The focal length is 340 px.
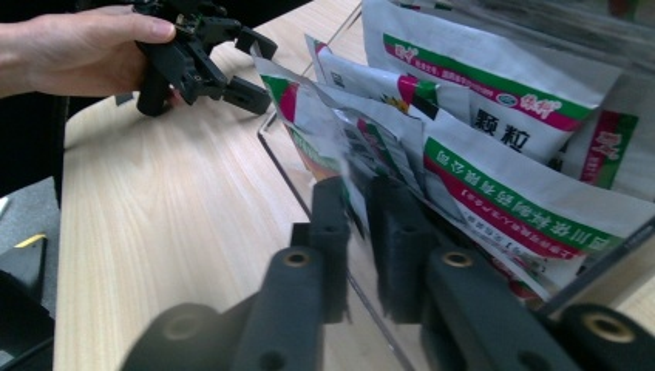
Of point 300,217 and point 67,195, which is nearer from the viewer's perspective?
point 300,217

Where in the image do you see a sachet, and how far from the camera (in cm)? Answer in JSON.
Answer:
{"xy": [533, 203], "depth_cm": 8.7}

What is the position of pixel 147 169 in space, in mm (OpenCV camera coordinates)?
(-158, -14, 295)

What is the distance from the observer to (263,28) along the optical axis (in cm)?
43.6

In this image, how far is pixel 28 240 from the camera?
4.824 feet

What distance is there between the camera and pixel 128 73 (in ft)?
1.04

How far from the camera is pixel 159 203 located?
0.858 feet

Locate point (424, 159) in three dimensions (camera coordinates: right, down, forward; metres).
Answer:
(0.030, -0.008, 0.102)

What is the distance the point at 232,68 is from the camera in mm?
378

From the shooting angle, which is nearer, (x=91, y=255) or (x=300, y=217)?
(x=300, y=217)

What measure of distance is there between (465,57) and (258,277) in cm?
16.1

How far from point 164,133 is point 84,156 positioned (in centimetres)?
9.0

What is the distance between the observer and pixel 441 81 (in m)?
0.10

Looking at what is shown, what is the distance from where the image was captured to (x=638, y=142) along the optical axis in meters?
0.08

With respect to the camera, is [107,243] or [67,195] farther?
[67,195]

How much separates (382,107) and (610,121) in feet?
0.20

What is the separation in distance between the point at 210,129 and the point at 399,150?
9.70 inches

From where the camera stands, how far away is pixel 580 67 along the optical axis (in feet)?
0.23
